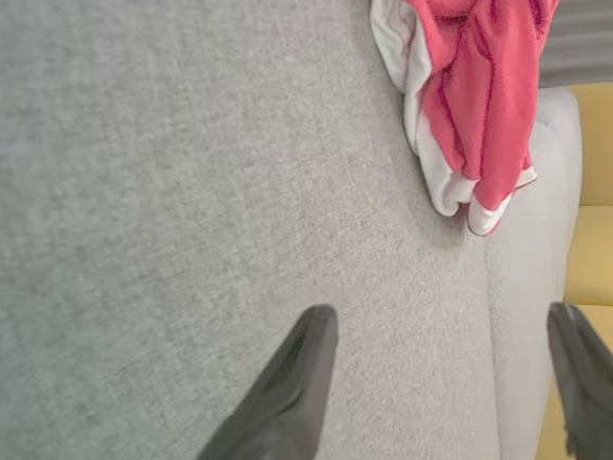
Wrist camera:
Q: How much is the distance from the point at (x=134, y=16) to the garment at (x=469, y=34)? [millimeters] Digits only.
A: 129
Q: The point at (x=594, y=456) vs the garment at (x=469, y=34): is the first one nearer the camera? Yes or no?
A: yes
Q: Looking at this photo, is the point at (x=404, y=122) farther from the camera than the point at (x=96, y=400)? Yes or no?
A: yes
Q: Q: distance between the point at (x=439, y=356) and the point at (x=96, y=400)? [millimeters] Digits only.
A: 205
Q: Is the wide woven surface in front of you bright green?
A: No, it's grey.
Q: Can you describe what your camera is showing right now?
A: Most of the view is a grey woven fabric surface, which looks like a sofa or other cushioned seat. A crumpled pinkish-red and white cloth lies near the top, and something yellow runs along the right side. Two dark, blurry gripper fingers reach in from the bottom and the right edge.
